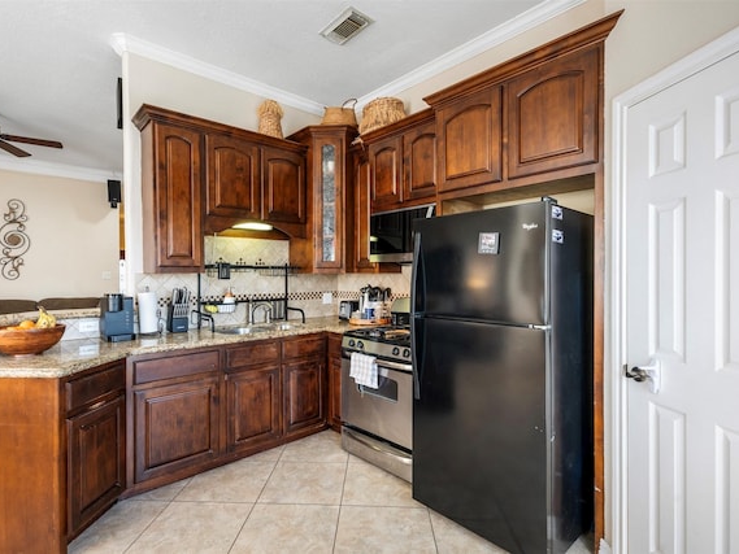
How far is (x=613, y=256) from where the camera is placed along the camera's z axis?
1.81 metres

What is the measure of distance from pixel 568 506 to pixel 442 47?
307cm

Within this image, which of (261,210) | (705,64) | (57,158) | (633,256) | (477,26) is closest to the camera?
(705,64)

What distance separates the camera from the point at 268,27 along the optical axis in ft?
8.68

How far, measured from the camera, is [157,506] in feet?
7.37

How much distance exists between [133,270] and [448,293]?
228 centimetres

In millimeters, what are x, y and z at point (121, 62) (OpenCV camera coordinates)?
(-1960, -1691, 3014)

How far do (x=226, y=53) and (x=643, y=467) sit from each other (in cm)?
365

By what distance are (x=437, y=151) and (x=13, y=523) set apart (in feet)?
9.92

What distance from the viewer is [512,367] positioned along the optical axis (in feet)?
6.01

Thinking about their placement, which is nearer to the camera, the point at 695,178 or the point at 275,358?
the point at 695,178

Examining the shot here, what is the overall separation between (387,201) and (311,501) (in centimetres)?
218

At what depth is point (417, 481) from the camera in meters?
2.27

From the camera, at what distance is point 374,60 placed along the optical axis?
3098 mm

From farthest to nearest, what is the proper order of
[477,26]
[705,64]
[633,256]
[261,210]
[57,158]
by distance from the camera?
1. [57,158]
2. [261,210]
3. [477,26]
4. [633,256]
5. [705,64]

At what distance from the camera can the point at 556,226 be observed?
1783mm

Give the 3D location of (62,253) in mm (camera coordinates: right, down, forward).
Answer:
(-4608, -351, 5714)

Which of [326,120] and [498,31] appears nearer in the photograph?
[498,31]

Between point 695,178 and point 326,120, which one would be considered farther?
point 326,120

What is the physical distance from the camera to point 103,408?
2093mm

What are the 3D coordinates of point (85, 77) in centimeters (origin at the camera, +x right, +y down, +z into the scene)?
(-243, -171, 325)

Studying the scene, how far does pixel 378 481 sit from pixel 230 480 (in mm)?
974

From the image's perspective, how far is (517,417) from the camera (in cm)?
182
